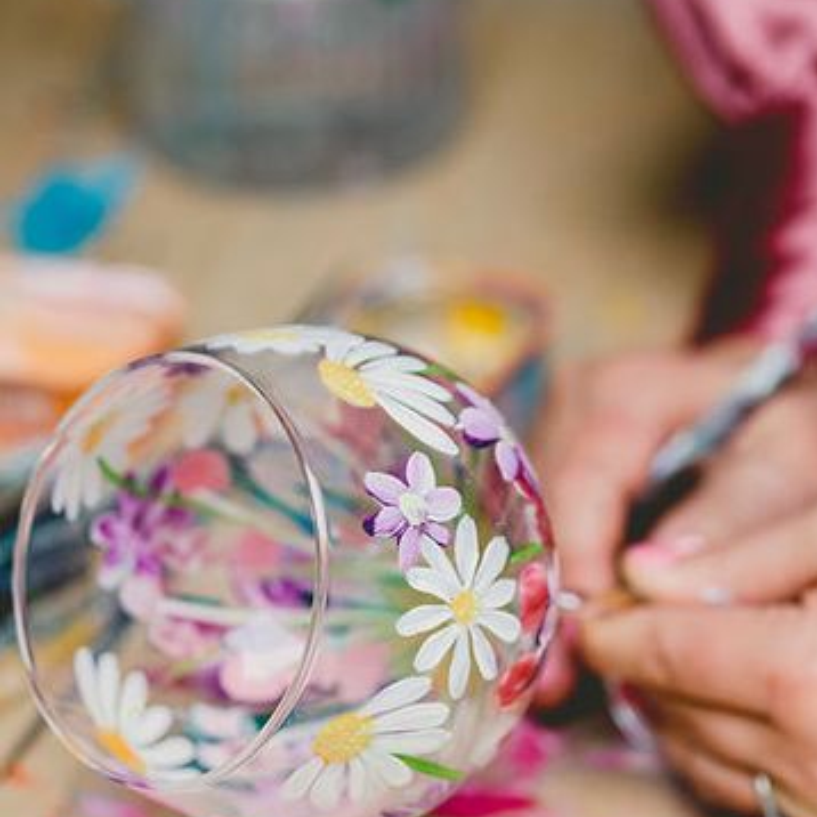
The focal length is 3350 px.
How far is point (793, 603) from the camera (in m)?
0.660
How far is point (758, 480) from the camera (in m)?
0.714
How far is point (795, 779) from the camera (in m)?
0.648
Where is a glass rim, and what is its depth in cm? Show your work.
Location: (318, 583)
Endpoints: (163, 793), (190, 345)
Size in the image = sqrt((190 - 163)**2 + (793 - 345)**2) = 449 px
Real size ~ 7.8 cm
Distance from the camera = focal length * real size / size in the image = 3350 * 7.8 / 449 = 58.2 cm
